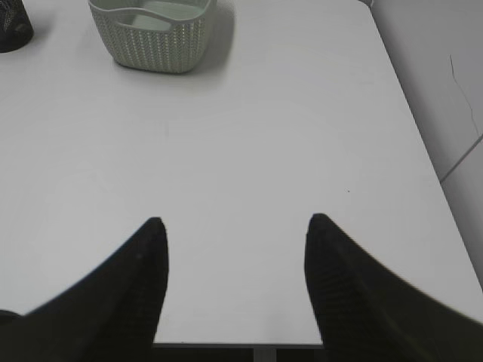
> What's the sideways correction so the jaws line up with the basket seen at (155, 35) (centimeters)?
left 9.4 cm
> Robot, how far forward along the gripper's axis is the basket seen at (155, 35) from your fingertips (centimeters)?
37.3 cm
> vertical offset, wrist-cam image, gripper line to the basket seen at (155, 35)
(in centimeters)
up 3.3 cm
